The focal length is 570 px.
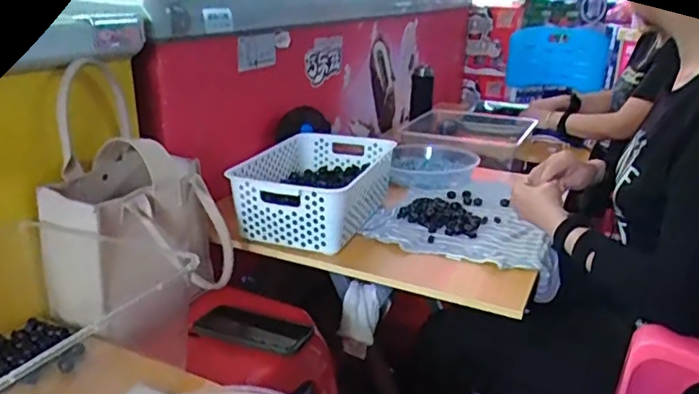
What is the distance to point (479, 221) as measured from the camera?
921mm

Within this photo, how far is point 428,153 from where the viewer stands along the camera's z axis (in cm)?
118.9

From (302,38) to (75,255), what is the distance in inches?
28.35

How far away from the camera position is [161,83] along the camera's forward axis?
97.8 centimetres

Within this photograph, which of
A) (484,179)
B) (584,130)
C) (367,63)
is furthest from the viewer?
(367,63)

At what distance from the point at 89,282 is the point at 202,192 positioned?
196 millimetres

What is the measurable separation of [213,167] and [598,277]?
77.6cm

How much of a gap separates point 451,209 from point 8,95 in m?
0.679

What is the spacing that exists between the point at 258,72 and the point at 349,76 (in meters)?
0.333

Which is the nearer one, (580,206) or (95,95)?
(95,95)

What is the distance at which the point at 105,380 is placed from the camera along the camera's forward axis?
0.698 meters

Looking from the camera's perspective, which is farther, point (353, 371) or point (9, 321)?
point (353, 371)

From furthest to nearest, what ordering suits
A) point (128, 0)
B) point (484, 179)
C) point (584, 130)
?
point (584, 130) → point (484, 179) → point (128, 0)

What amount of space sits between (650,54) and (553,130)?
0.891 feet

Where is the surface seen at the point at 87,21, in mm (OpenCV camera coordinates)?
(-375, -251, 817)

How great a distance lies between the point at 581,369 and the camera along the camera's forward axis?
35.72 inches

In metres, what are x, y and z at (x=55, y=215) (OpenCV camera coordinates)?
(-0.389, 0.024, 0.754)

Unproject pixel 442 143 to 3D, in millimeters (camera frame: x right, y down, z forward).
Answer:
(196, -112, 1202)

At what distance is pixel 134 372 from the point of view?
70.6 centimetres

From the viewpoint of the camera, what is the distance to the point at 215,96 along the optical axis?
3.697 feet

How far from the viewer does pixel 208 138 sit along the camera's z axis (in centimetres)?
116.9

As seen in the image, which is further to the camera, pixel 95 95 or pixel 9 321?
pixel 95 95

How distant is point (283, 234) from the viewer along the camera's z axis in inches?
34.94
